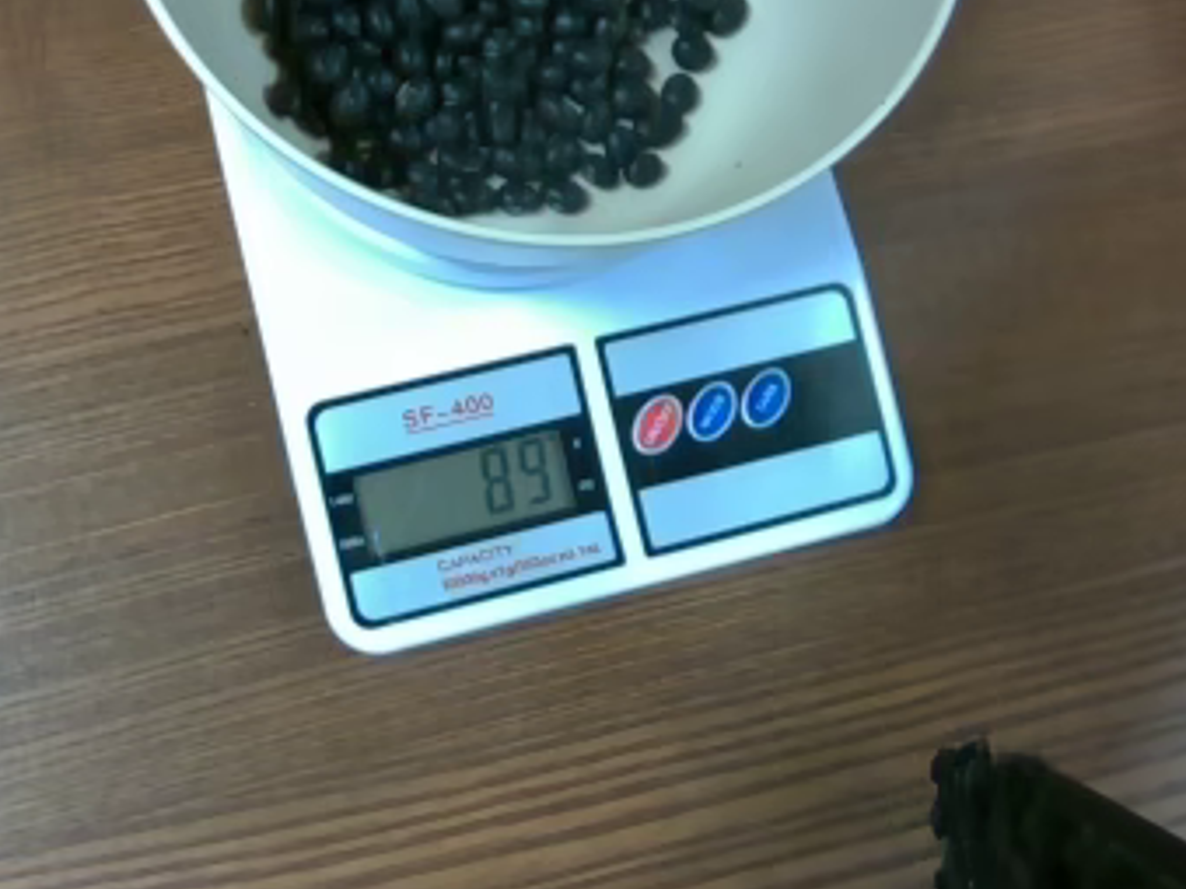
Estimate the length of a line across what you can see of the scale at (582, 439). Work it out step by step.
Actual span: about 15.0 cm
Edge pixels: (275, 386), (854, 252)
Span in pixels = sqrt((854 - 275)^2 + (386 - 252)^2) = 594 px
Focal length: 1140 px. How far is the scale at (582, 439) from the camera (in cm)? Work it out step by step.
Distance = focal length * actual span / span in pixels = 1140 * 15.0 / 594 = 28.8 cm
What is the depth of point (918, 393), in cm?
30.9
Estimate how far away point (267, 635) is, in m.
0.285
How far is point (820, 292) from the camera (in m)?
0.287
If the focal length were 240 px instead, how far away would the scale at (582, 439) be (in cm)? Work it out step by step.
Distance = focal length * actual span / span in pixels = 240 * 15.0 / 594 = 6.1 cm
